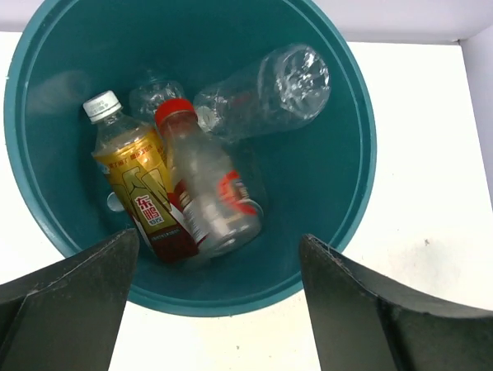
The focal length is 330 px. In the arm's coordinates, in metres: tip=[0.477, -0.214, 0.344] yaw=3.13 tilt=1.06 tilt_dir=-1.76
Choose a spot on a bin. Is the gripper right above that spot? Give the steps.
Bin: at (82, 49)
Going straight down, the gripper lands at: (167, 244)
Error right in the picture ≈ -0.079 m
Error up in the picture ≈ 0.135 m
Picture right, in the arm's axes = (cos(yaw), sin(yaw)) = (cos(3.13), sin(3.13)) = (-1.000, 0.012)
Picture up, in the arm's axes = (-sin(yaw), cos(yaw)) = (-0.012, -1.000)
Move = error right × picture right + error up × picture up = -0.079 × (-1.000, 0.012) + 0.135 × (-0.012, -1.000) = (0.077, -0.136) m
Goal = tip + move = (0.477, -0.214) + (0.077, -0.136) = (0.554, -0.350) m
Distance to move = √(0.077² + (-0.136)²) = 0.156 m
Lined up (within 0.02 m)? 0.156 ≥ 0.02, so no
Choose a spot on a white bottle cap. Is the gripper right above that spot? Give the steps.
White bottle cap: at (103, 105)
Going straight down, the gripper lands at: (167, 244)
Error right in the picture ≈ -0.067 m
Error up in the picture ≈ 0.120 m
Picture right, in the arm's axes = (cos(yaw), sin(yaw)) = (cos(3.13), sin(3.13)) = (-1.000, 0.012)
Picture up, in the arm's axes = (-sin(yaw), cos(yaw)) = (-0.012, -1.000)
Move = error right × picture right + error up × picture up = -0.067 × (-1.000, 0.012) + 0.120 × (-0.012, -1.000) = (0.066, -0.121) m
Goal = tip + move = (0.477, -0.214) + (0.066, -0.121) = (0.543, -0.335) m
Distance to move = √(0.066² + (-0.121)²) = 0.138 m
Lined up (within 0.02 m)? 0.138 ≥ 0.02, so no
